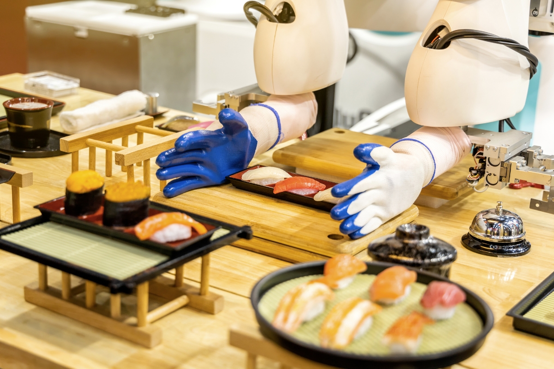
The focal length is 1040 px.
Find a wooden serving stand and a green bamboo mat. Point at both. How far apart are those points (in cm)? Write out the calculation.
Wooden serving stand: pixel (346, 165), depth ≈ 160.0 cm
Green bamboo mat: pixel (382, 319), depth ≈ 106.4 cm
Difference across the image ≈ 16.8 cm
Depth difference = 160.0 − 106.4 = 53.6 cm
Straight-line distance = √(difference across the image² + depth difference²) = √(16.8² + 53.6²) = 56.2 cm
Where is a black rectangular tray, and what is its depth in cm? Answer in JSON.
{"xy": [129, 236], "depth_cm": 117.2}
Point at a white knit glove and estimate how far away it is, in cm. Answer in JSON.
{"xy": [395, 176], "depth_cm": 136.1}
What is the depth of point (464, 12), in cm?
139.4
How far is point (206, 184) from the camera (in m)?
1.508
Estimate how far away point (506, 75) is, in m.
1.416
